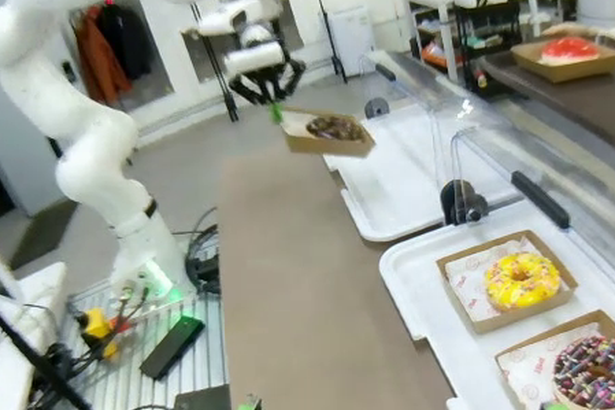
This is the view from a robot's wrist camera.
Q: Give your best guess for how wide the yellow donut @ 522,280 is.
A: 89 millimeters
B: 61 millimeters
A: A: 89 millimeters
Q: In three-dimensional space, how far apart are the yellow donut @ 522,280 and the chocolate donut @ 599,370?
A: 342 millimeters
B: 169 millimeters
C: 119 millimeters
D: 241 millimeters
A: B: 169 millimeters
